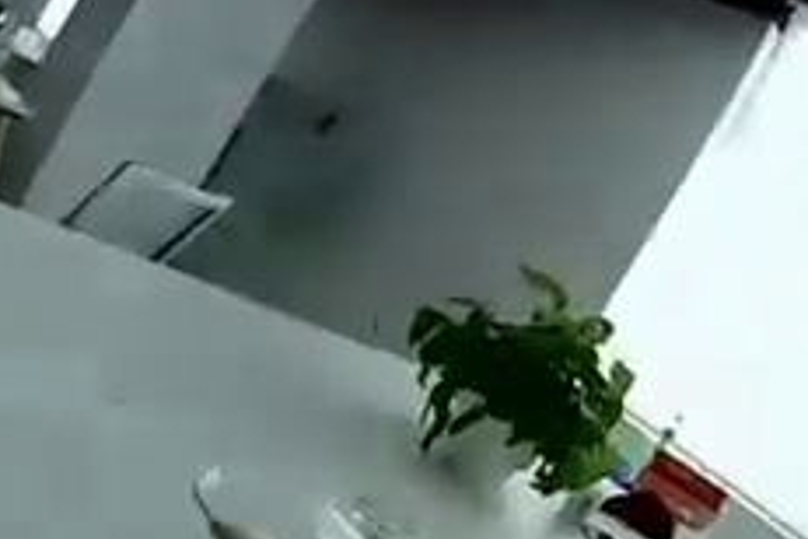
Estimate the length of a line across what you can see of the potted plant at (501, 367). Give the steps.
Real size ≈ 36.9 cm
Endpoints: (410, 334), (624, 412)
Apparent size = √((624 − 410)² + (412 − 334)²) = 228 px
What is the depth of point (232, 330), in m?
1.173
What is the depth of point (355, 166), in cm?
349.2
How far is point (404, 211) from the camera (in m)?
3.276
